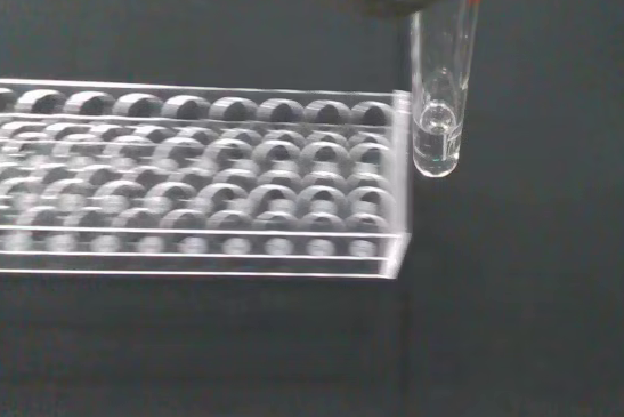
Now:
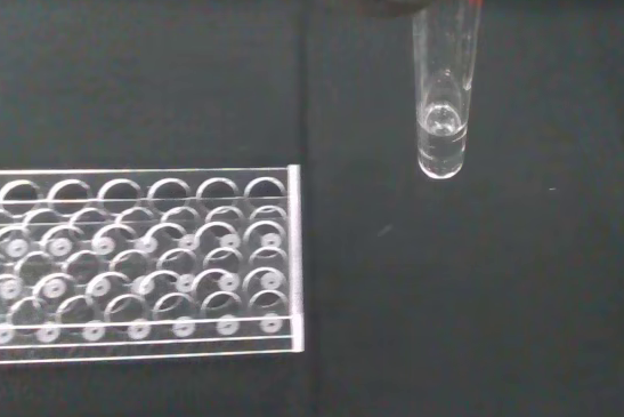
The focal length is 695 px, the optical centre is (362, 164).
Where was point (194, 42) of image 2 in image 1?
out of view
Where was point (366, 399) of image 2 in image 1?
[459, 326]
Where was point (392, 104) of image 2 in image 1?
[485, 44]
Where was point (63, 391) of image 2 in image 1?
[168, 301]
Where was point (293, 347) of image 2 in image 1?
[385, 273]
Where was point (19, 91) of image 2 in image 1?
[121, 18]
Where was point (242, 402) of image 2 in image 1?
[338, 322]
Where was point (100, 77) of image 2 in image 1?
[198, 7]
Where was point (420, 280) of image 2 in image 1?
[512, 216]
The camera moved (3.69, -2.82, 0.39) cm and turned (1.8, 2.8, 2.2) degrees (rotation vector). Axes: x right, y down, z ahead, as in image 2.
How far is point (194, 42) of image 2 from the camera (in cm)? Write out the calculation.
Match in image 1: out of view, so can't triangulate
Depth by eye ≈ 48.7 cm
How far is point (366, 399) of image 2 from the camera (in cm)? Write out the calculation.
Match in image 1: (459, 326)
Lens distortion: small
Corrected for the turn = (459, 326) rotated by (-1.8, -2.8, -2.2) degrees = (432, 345)
Shift in x = 432 - 366 = 66 px
Pixels from centre = 432 - 362 = 70 px
Depth = (focal length * move right - pixels from centre * move ahead) / shift = (695 * 3.69 - 70 * 0.39) / 66 = (2564.55 - 27.3) / 66 = 2537.25 / 66 = 38.4 cm
